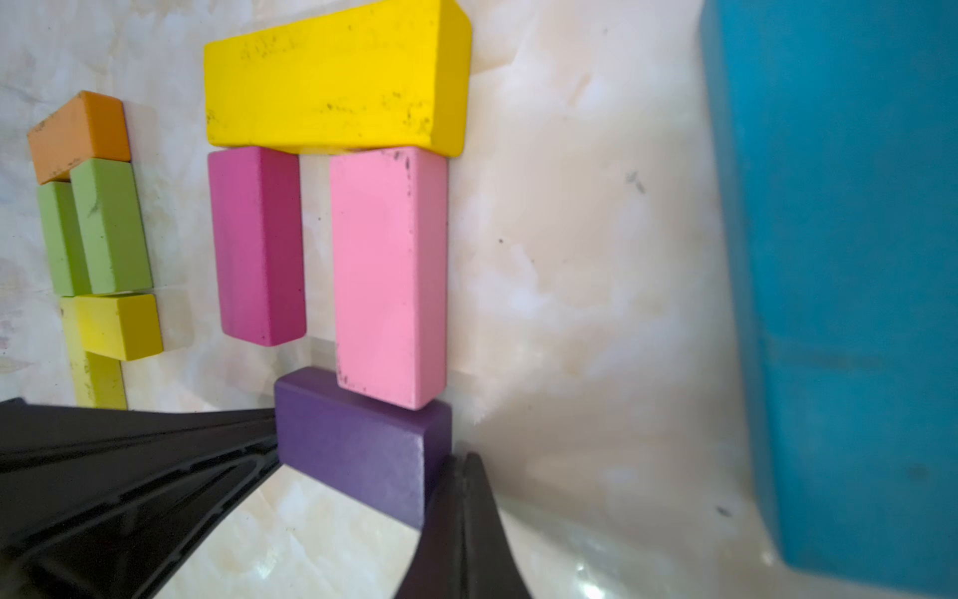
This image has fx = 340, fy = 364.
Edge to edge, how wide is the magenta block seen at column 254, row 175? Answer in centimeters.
I'd estimate 3.0 centimeters.

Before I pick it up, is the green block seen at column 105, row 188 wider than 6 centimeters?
no

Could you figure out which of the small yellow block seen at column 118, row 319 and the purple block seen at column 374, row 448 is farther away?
The small yellow block is the farther one.

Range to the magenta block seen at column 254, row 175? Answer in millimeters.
I'd say 105 millimeters.

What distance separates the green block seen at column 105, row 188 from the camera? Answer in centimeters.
It's 16.1 centimeters away.

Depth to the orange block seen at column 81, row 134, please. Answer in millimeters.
That's 161 millimeters.

